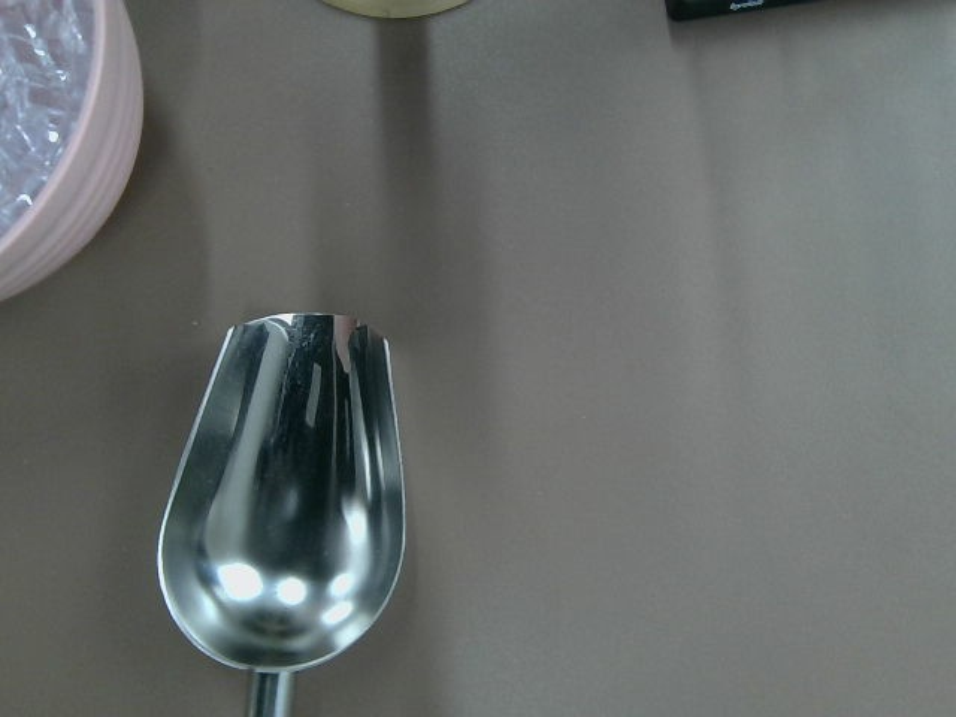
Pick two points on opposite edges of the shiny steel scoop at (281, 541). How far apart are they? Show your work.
Physical span ≈ 14.6 cm
Opposite edges: (243, 667), (350, 319)
Span in the image = √((350 − 243)² + (667 − 319)²) = 364 px
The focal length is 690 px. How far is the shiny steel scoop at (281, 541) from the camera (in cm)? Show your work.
Distance from the camera = focal length × physical span / span in the image = 690 × 14.6 / 364 = 27.7 cm
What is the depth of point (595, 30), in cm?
32.6
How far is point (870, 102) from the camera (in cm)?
32.2
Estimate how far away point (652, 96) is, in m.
0.323
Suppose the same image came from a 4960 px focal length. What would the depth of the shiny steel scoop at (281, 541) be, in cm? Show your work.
Distance from the camera = focal length × physical span / span in the image = 4960 × 14.6 / 364 = 198.9 cm
